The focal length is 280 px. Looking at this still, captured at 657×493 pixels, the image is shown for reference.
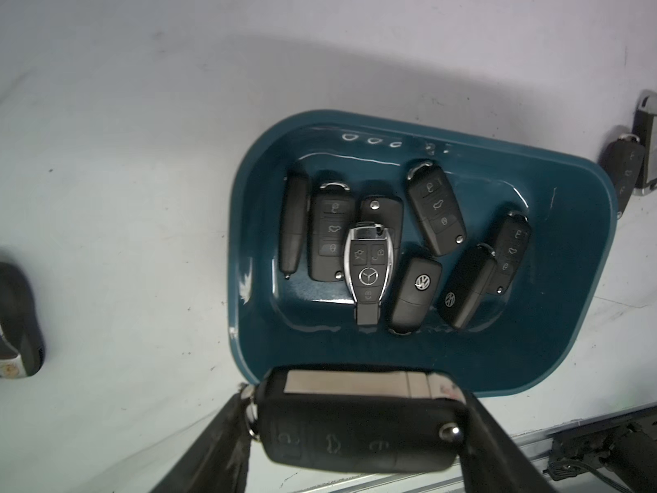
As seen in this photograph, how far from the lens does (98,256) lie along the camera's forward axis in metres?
0.20

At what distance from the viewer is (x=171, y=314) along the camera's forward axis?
217 millimetres

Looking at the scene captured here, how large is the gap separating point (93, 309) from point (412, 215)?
240 mm

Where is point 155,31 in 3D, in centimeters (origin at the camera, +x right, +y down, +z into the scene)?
(-9.8, -11.5, 16.6)

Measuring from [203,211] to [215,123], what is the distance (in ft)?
0.18

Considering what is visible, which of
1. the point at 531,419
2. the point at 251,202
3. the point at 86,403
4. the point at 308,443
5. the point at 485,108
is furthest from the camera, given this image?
the point at 531,419

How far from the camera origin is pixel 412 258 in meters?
0.21

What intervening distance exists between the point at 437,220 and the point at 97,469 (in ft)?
1.12

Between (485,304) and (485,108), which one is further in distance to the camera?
(485,304)

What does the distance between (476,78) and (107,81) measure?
0.24 meters

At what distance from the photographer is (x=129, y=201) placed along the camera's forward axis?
0.625 feet

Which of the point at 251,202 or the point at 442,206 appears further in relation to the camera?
the point at 442,206

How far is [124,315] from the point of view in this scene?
0.21m

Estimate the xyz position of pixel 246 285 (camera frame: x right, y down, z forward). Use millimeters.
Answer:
(-45, 20, 157)

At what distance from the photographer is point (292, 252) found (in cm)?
17.6

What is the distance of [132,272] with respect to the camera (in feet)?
0.67

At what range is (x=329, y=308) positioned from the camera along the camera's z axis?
22.6cm

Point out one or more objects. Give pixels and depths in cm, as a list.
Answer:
- black car key (358, 409): 7.6 cm
